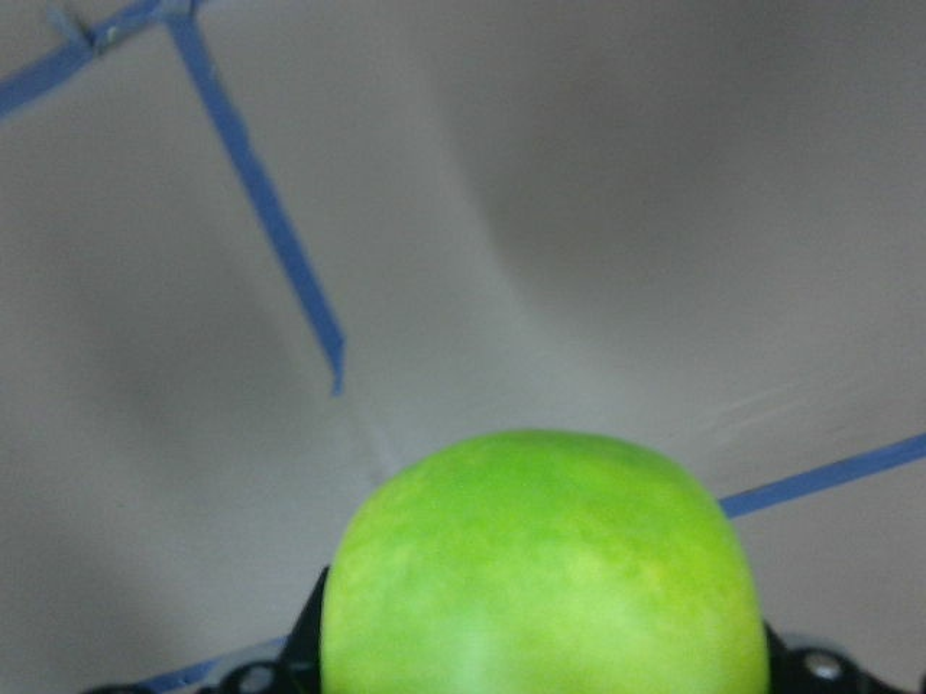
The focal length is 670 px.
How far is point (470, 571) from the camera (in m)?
0.110
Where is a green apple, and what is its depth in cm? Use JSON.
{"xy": [525, 563], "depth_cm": 11.0}
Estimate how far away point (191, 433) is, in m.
0.259
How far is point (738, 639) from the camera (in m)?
0.108
